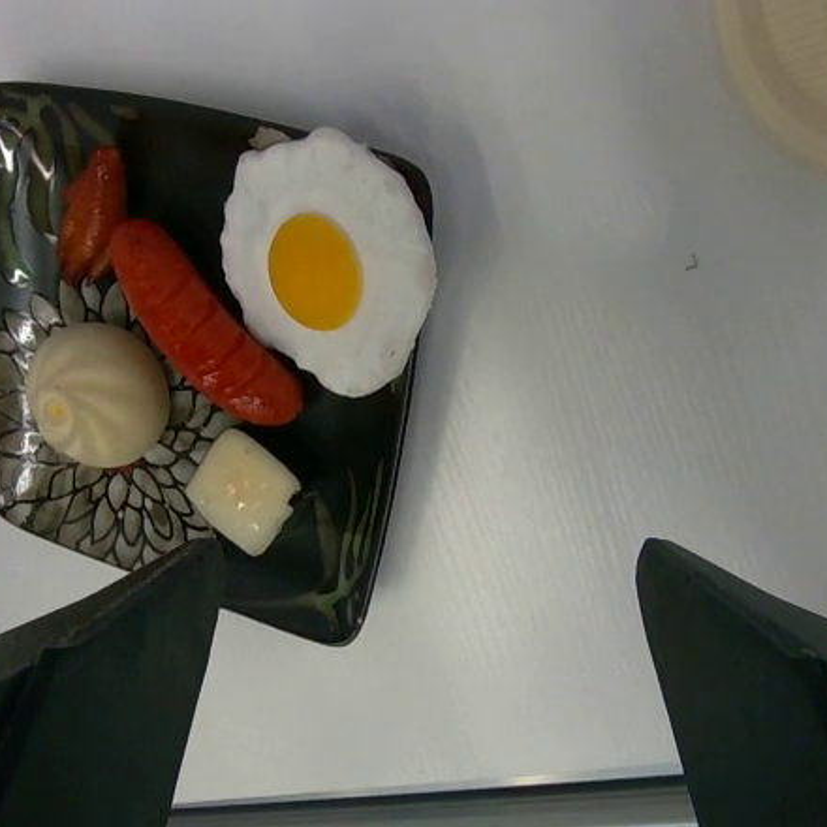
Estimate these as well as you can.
Operator: Always grabbing the rightmost remaining item in view, which of the fried egg near (329, 267) or the red sausage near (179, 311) gets picked second?
a. the fried egg
b. the red sausage
Robot: b.
Operator: If a hand at the photo's centre reaches for the black plate near (34, 132), does it go right or left?
a. right
b. left
Robot: b.
Operator: In standard image pixel coordinates, would the check x(the red sausage) > x(the fried egg near (329, 267)) pass?
a. no
b. yes
Robot: a.
